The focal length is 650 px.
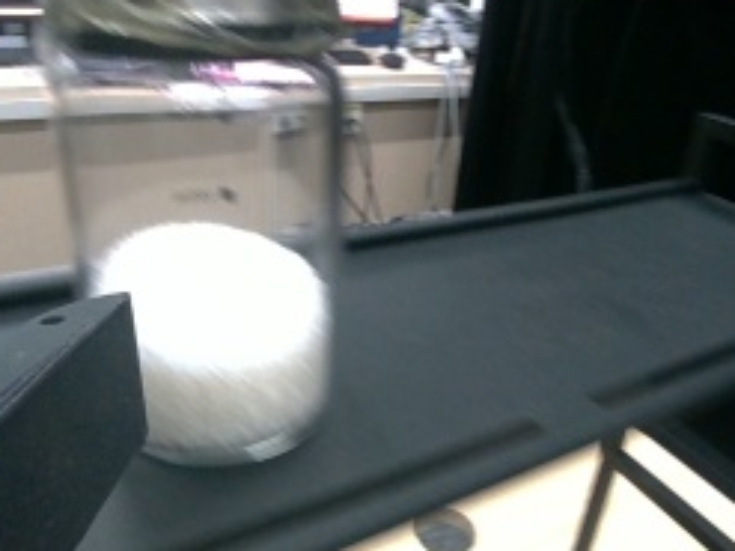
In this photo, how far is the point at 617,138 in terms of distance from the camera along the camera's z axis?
130.8cm

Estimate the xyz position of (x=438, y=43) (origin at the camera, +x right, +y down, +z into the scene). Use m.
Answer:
(0.227, -0.734, 2.021)

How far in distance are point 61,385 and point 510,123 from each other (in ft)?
4.45

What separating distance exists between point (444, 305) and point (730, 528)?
1.376 ft

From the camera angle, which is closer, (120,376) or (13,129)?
(120,376)

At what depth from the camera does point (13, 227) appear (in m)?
1.42

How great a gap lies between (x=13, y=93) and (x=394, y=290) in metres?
1.30

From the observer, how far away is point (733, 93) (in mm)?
1084

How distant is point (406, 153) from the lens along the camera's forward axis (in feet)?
5.89

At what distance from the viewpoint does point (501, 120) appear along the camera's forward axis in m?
1.38

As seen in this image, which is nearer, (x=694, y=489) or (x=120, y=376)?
(x=120, y=376)

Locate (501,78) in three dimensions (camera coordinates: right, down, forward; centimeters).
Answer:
(28.1, -41.2, 133.6)

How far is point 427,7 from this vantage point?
213.6 centimetres

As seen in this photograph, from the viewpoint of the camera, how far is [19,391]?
0.07 meters

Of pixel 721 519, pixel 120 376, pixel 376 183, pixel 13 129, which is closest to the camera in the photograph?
pixel 120 376

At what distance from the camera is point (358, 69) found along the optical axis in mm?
1737

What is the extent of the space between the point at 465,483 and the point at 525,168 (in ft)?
3.96

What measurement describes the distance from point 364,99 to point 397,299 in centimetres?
143.2

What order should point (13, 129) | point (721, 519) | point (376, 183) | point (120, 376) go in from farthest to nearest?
point (376, 183), point (13, 129), point (721, 519), point (120, 376)

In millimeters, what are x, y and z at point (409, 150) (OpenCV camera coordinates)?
(118, -349, 1797)

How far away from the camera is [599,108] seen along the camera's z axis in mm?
1337

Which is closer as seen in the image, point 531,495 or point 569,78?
point 531,495

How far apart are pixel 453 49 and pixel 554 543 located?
1.69 meters
